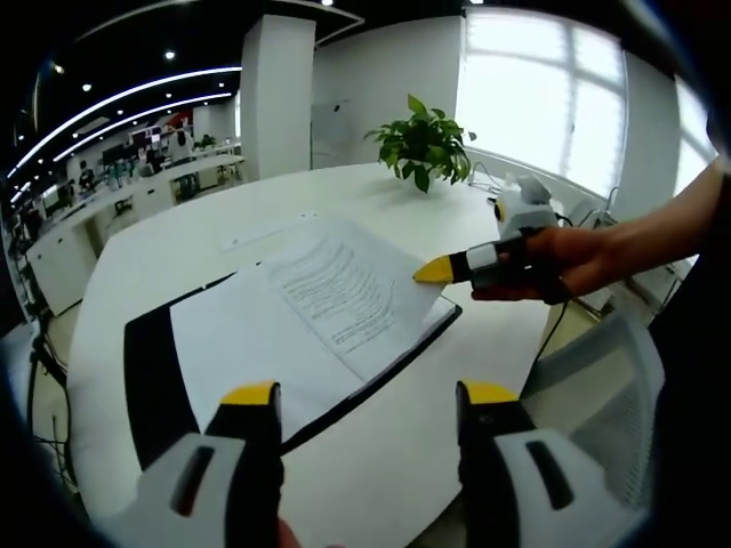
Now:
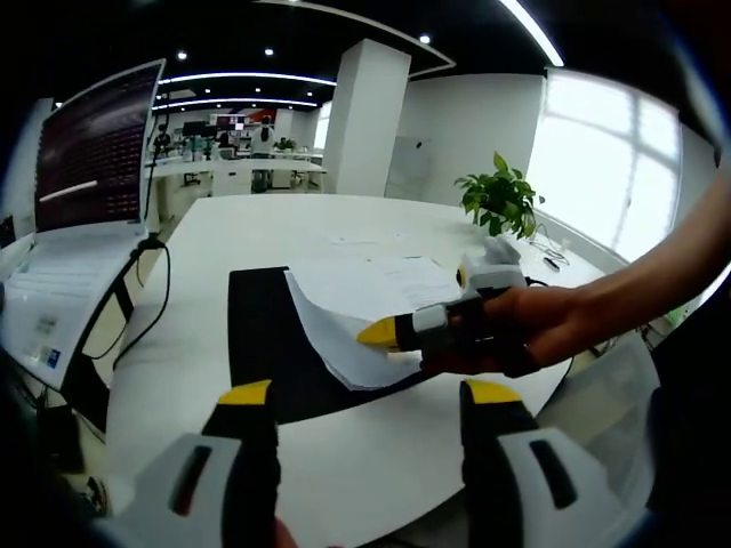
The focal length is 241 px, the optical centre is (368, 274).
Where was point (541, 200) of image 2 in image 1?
[472, 136]
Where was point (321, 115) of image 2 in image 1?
[236, 103]
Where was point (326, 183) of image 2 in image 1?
[247, 171]
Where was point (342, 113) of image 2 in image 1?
[251, 97]
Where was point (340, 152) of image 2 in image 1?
[256, 136]
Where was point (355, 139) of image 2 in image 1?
[269, 119]
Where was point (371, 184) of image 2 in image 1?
[295, 160]
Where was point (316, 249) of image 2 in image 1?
[205, 264]
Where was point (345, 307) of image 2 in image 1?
[224, 341]
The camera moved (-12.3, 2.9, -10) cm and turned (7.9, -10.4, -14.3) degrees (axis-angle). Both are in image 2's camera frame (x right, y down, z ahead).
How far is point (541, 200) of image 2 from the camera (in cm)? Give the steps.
Match in image 1: (472, 136)
Lens distortion: too large to triangulate
Depth by eye ≈ 83.5 cm
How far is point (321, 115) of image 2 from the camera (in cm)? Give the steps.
Match in image 1: (236, 103)
Lens distortion: too large to triangulate
Depth by eye ≈ 625.6 cm
